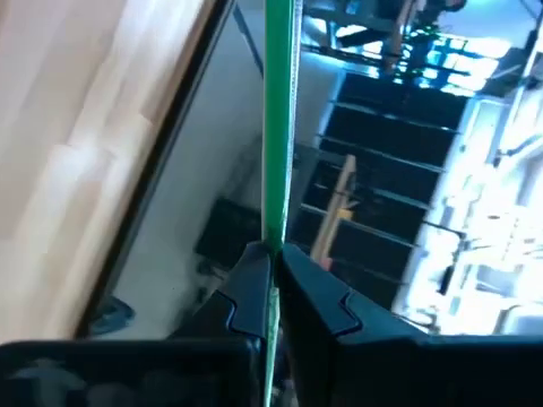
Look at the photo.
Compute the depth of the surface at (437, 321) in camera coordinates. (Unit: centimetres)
The surface at (437, 321) sits about 390.0 centimetres away.

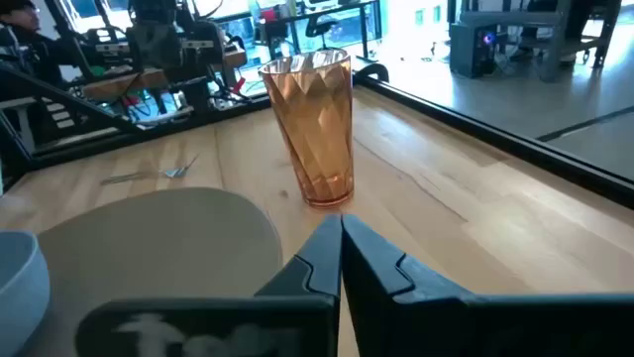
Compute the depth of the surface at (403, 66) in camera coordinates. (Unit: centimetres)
The surface at (403, 66) sits about 409.1 centimetres away.

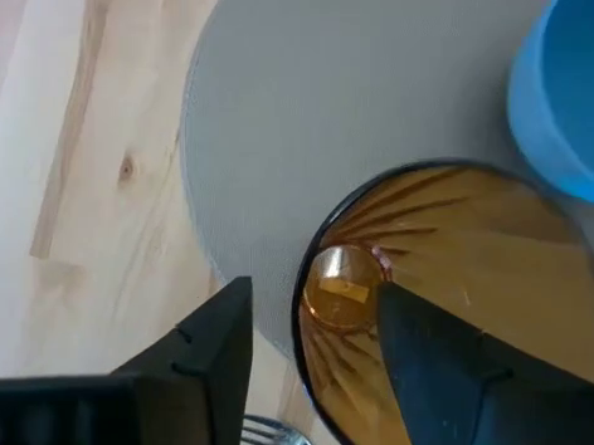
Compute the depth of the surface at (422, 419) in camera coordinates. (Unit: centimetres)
The surface at (422, 419) sits about 8.0 centimetres away.

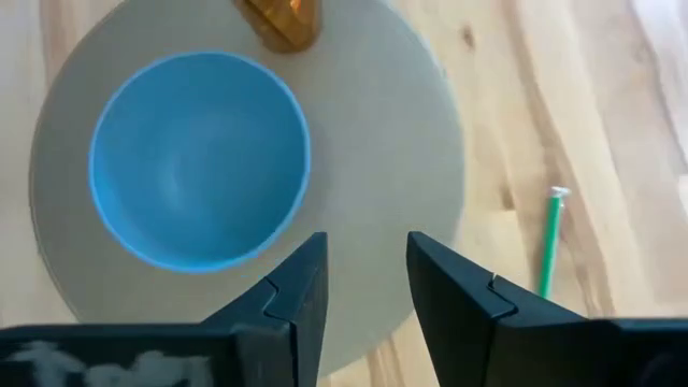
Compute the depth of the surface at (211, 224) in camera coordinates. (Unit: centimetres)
The surface at (211, 224) sits about 28.3 centimetres away.

